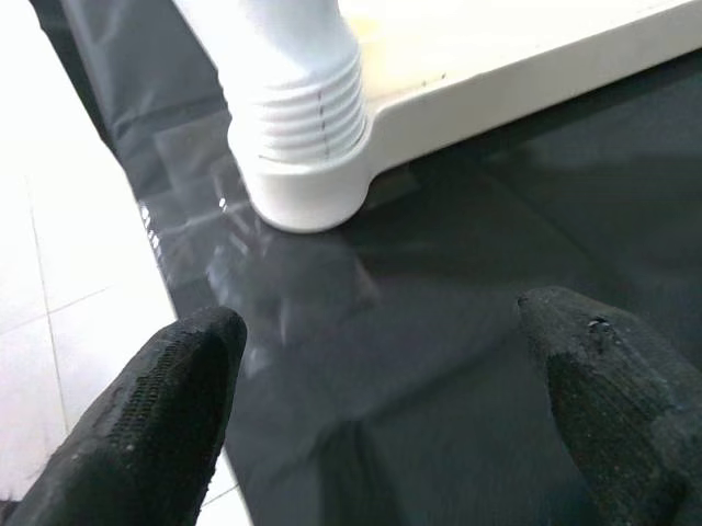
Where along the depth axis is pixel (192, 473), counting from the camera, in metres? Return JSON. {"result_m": 0.072}
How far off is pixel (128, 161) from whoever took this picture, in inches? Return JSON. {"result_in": 9.0}
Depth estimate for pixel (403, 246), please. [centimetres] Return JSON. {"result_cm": 18.7}
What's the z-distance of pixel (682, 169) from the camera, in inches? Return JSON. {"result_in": 8.2}
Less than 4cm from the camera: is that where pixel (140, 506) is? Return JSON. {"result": false}
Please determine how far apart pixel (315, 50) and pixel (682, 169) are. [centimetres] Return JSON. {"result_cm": 17.9}
